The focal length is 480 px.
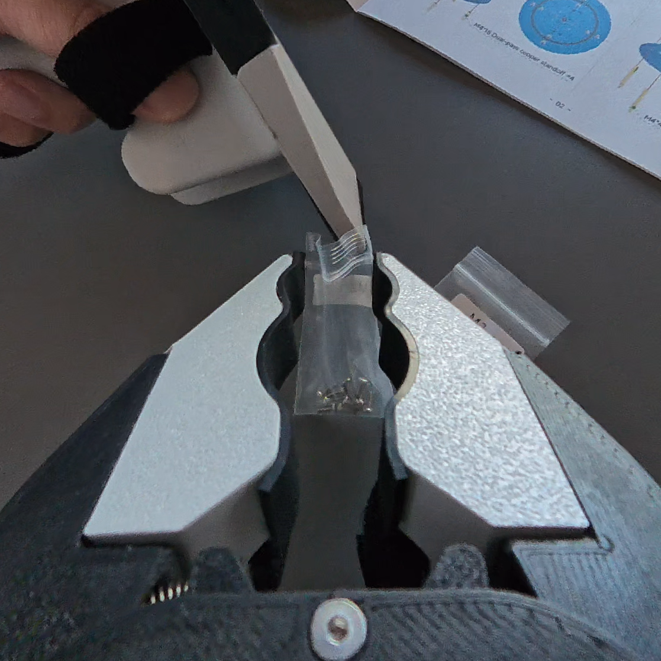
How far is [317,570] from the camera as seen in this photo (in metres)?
0.149

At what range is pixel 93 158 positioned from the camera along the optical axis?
0.206m

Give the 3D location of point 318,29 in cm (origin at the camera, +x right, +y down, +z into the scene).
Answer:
(-0.4, -14.2, 21.5)

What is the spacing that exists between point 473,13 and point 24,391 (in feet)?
0.800

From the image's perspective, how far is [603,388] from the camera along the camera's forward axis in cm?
15.5

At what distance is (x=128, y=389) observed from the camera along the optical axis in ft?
0.291

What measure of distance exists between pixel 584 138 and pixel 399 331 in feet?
0.471

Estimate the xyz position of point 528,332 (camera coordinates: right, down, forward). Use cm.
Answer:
(6.9, 0.0, 16.2)

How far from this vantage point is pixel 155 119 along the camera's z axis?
0.140m

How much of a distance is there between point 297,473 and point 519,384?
0.301 ft

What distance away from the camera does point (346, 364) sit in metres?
0.141

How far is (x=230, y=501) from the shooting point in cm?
7.0

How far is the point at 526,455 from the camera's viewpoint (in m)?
0.074

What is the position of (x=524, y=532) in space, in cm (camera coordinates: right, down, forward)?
(2.6, 2.7, 6.5)

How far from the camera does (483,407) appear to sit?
8.2cm
